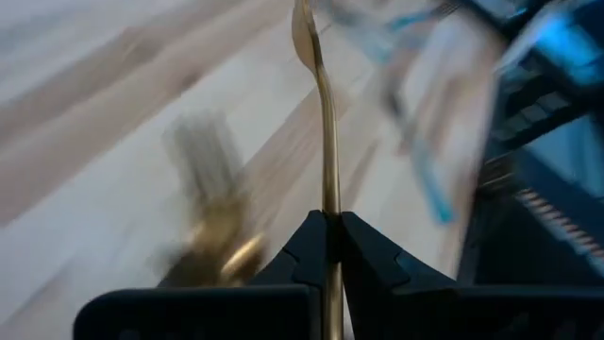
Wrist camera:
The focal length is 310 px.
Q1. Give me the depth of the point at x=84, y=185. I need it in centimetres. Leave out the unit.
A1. 22.3

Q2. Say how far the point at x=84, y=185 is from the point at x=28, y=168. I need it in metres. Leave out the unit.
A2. 0.036

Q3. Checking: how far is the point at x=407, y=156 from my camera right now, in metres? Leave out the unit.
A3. 0.384

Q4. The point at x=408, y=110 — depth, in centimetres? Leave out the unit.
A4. 42.7

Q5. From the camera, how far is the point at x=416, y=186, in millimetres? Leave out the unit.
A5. 366

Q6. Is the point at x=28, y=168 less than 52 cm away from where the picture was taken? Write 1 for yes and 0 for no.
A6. 1

